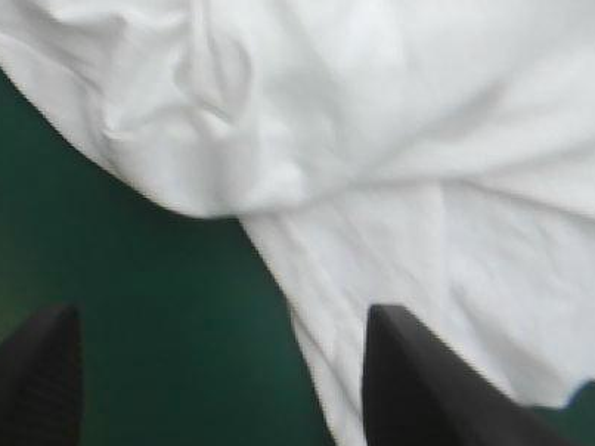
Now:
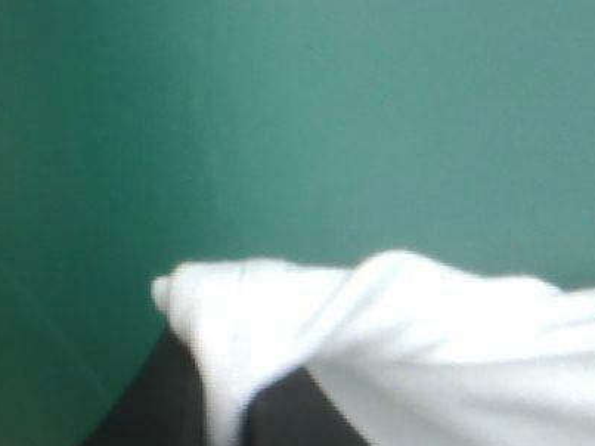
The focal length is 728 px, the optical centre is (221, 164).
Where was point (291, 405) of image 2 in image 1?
on the gripper
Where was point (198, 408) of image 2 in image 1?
on the gripper
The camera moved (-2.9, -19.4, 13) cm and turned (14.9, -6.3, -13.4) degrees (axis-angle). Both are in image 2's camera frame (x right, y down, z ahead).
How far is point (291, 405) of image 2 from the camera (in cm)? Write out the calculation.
Same point in image 1: it moves with the camera, so can't triangulate
Depth by eye ≈ 8.5 cm
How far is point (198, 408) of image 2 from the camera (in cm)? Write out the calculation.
Same point in image 1: it moves with the camera, so can't triangulate
Depth by eye ≈ 8.6 cm
